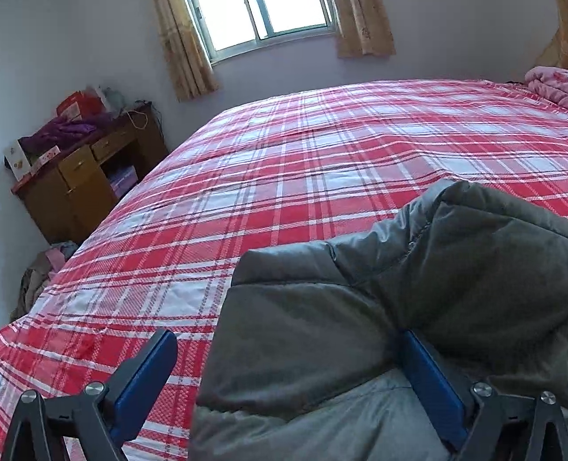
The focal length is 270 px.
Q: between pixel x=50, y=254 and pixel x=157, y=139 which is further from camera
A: Pixel x=157, y=139.
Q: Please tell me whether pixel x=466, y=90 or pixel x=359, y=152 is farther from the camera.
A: Pixel x=466, y=90.
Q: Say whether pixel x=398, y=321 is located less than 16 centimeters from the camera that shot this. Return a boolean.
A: True
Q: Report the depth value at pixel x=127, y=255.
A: 32.0 centimeters.
